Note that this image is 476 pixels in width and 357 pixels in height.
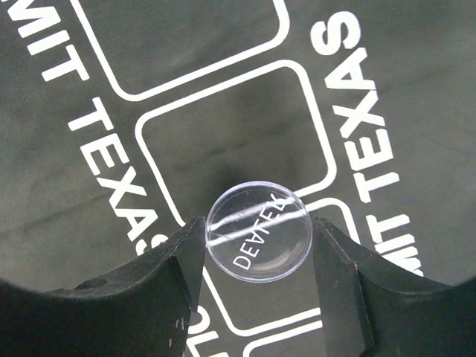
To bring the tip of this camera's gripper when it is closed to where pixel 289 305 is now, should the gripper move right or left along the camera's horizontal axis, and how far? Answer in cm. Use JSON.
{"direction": "right", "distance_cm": 2.2}

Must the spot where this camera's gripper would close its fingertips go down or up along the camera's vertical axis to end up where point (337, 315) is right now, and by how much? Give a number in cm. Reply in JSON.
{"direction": "down", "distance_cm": 1.7}

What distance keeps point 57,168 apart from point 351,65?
0.548 feet

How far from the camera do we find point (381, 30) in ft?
0.50

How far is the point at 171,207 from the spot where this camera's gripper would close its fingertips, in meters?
0.06

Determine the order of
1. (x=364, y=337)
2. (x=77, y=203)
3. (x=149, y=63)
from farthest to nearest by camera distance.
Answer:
(x=77, y=203) > (x=149, y=63) > (x=364, y=337)

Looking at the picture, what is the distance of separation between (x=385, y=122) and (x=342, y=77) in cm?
3.3

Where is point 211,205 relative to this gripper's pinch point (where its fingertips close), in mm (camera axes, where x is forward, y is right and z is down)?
(36, -26, -5)

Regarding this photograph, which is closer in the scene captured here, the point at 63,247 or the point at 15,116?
the point at 15,116

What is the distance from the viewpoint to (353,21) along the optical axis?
0.15 metres

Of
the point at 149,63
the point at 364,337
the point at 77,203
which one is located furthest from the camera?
the point at 77,203

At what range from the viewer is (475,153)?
16.5cm

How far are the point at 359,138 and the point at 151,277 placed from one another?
0.13 meters

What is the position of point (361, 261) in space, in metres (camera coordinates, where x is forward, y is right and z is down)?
(0.087, 0.035, 0.023)

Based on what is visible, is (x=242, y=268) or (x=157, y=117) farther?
(x=157, y=117)

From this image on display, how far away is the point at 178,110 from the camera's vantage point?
17.1 cm

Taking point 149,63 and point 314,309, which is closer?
point 149,63

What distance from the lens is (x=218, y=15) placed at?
0.516 feet

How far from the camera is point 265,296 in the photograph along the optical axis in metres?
0.20

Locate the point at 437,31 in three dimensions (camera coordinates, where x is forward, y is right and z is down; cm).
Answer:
(15.0, 9.8, -7.3)

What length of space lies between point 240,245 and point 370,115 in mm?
95

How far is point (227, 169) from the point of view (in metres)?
0.18

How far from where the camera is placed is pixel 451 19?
149 mm

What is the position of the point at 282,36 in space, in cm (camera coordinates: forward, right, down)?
(15.7, 2.2, -7.0)

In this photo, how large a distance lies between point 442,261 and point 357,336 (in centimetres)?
15.2

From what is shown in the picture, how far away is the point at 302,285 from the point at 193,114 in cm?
12.0

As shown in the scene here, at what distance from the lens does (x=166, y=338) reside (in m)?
0.08
